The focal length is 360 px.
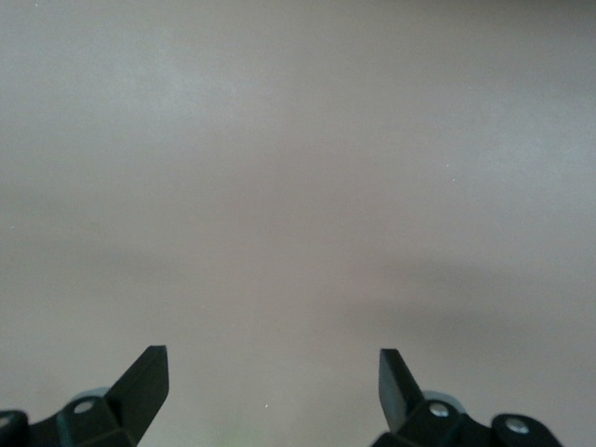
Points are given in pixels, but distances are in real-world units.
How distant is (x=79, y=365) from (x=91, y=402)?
613 mm

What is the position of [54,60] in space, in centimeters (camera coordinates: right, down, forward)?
(-36.4, -24.5, 52.9)

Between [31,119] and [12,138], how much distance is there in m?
0.043

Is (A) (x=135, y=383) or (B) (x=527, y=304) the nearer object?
(A) (x=135, y=383)

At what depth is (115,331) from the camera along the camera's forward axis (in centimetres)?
60.2

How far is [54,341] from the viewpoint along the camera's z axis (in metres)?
0.610

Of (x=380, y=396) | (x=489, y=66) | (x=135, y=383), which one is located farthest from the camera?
(x=489, y=66)

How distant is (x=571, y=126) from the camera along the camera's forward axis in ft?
1.693

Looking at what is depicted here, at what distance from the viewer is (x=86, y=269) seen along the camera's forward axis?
1.919 feet

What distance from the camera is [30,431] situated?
0.339 feet

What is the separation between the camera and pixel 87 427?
102 mm

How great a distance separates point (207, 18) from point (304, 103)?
18.4 cm

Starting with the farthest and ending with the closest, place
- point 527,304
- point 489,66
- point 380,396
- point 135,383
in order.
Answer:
point 527,304, point 489,66, point 380,396, point 135,383

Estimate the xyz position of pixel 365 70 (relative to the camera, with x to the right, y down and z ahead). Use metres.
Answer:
(0.093, -0.222, 0.514)

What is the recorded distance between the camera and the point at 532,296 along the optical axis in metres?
0.563

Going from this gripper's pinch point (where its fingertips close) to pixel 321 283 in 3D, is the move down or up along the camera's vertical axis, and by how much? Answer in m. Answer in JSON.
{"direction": "down", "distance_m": 0.033}

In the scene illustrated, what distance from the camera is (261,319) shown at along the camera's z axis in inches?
23.14

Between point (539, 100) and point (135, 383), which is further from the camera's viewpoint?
point (539, 100)

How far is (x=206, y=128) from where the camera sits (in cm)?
53.8

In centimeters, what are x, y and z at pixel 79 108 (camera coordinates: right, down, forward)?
(-33.4, -17.6, 54.0)

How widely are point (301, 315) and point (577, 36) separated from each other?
0.565 meters

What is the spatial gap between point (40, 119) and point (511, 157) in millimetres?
711

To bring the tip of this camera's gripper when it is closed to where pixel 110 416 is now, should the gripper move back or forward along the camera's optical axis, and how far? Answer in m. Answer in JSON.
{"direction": "back", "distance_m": 0.053}

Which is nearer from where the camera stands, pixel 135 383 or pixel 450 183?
pixel 135 383

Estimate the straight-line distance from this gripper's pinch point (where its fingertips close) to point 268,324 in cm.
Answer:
43.9

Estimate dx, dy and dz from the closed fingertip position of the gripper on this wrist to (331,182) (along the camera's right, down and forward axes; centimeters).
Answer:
(5.8, -12.4, 38.0)

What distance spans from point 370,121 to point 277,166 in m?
0.151
